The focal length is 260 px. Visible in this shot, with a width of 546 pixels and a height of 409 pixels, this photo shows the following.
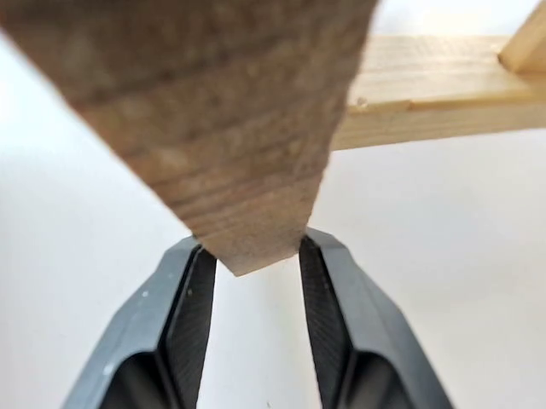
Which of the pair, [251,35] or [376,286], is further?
[376,286]

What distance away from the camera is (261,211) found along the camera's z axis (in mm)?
62

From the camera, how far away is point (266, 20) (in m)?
0.029

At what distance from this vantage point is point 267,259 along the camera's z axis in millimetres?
90

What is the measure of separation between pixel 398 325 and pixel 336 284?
0.050ft

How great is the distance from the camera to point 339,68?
0.036 m

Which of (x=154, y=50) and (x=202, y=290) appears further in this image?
(x=202, y=290)

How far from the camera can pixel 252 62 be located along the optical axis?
32 mm

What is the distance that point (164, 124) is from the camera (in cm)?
3.7

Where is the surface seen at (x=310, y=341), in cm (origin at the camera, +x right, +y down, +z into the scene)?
(1.3, 3.6, 7.8)

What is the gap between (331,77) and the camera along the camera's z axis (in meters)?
0.037

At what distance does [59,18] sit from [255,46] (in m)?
0.020

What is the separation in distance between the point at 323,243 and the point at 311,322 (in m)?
0.024

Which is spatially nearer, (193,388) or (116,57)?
(116,57)

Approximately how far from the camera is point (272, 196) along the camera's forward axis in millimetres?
58

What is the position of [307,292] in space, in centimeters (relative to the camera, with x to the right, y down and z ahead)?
(1.3, 2.3, 8.1)

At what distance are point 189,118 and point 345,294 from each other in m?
0.049

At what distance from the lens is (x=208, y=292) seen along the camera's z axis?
8.0 centimetres

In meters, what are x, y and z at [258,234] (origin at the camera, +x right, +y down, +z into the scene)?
(-0.002, 0.004, 0.074)

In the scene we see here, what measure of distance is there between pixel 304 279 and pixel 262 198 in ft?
0.126

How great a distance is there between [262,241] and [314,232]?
18 mm
